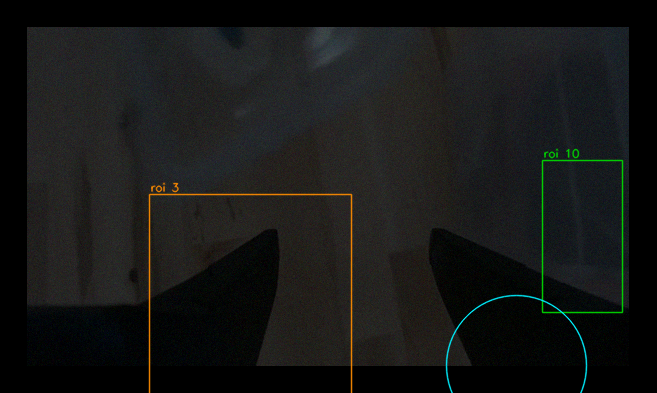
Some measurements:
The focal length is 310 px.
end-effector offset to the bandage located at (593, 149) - right by 20.9 cm, up by 0.3 cm and forward by 15.4 cm
